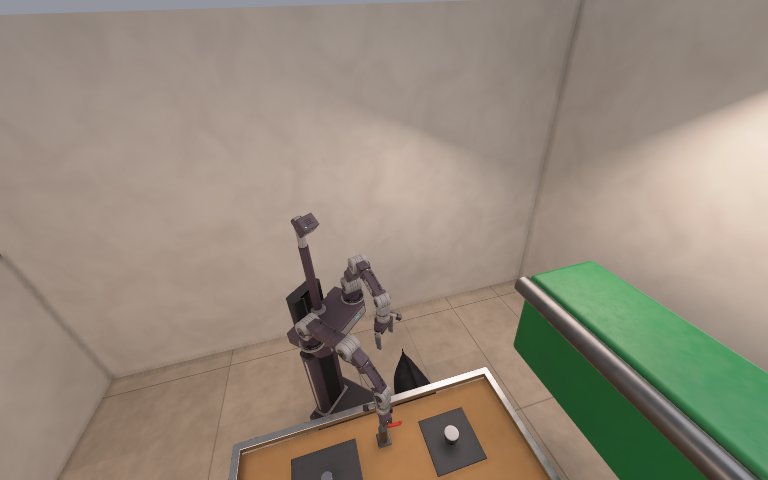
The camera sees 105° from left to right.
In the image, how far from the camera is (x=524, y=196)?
10.227 ft

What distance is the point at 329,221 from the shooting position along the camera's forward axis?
265.0 centimetres

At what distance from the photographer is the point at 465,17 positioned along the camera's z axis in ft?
7.02

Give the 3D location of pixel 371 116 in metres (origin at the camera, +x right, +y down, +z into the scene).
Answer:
(-0.098, -0.965, 2.303)

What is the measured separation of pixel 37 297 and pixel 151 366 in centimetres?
108.7

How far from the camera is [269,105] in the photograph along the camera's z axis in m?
2.08

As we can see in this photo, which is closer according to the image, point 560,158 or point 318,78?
point 318,78

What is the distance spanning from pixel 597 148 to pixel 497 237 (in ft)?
4.09

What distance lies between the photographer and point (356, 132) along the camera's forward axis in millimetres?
2332

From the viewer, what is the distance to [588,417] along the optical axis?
1.42m

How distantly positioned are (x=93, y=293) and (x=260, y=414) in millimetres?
1682

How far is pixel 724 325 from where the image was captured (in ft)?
5.98

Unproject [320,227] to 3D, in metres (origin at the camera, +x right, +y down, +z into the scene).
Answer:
(-0.572, -0.113, 2.655)

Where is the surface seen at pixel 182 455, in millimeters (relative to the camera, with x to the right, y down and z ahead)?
(-1539, 1646, 2251)

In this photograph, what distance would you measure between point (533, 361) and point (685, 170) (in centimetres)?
154.8

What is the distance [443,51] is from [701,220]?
6.687 ft

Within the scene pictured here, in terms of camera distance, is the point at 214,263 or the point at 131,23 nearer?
the point at 131,23

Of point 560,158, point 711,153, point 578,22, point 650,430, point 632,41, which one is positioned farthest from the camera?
point 560,158

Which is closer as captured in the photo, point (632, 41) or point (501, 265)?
point (632, 41)

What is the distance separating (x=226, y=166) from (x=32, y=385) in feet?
6.89

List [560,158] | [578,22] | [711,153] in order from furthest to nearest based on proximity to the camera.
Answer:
[560,158] > [578,22] > [711,153]

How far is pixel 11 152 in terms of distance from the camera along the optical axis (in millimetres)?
1832

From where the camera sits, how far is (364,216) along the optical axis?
8.926 ft
